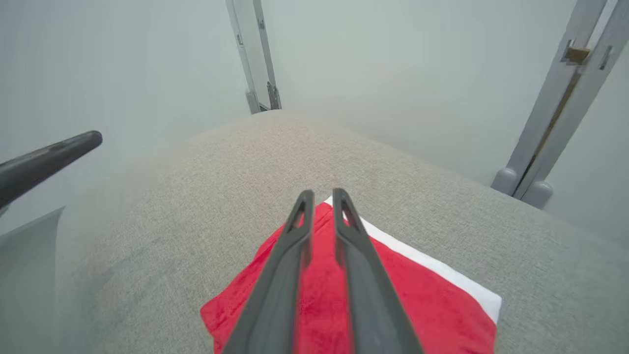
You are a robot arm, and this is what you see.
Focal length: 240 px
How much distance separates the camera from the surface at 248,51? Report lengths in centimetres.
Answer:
around 113.6 cm
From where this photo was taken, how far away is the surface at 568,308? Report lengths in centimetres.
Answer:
around 18.8 cm
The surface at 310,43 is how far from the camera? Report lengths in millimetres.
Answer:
around 834 mm
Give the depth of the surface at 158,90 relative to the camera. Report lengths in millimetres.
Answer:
around 902 mm
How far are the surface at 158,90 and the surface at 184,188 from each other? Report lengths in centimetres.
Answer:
around 74.0 cm
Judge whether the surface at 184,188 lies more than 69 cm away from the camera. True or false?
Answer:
false
